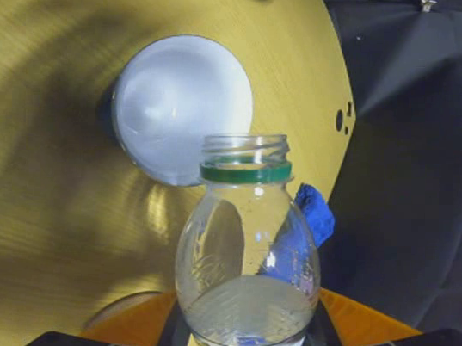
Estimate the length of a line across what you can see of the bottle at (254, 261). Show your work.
Actual size ≈ 5.7 cm
Edge pixels: (175, 263), (317, 261)
Size in the image = √((317 - 175)² + (263 - 261)²) = 142 px
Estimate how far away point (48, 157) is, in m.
0.105
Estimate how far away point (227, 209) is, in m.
0.095
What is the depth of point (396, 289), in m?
0.377
